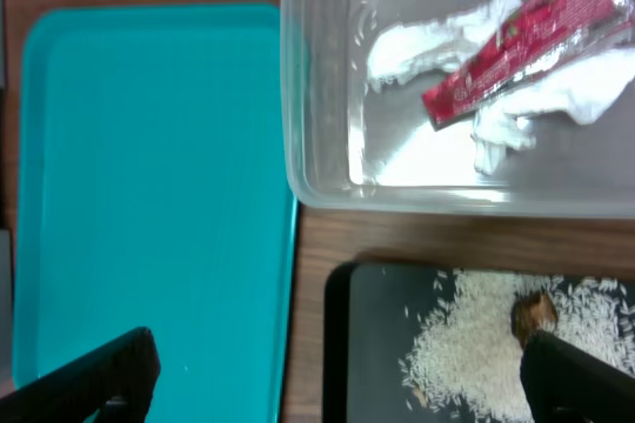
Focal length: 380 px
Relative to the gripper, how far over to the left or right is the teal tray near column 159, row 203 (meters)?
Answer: 0.171 meters left
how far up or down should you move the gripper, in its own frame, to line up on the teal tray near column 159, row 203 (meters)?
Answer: 0.073 meters down
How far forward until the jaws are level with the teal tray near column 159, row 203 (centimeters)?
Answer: 25.7 centimeters
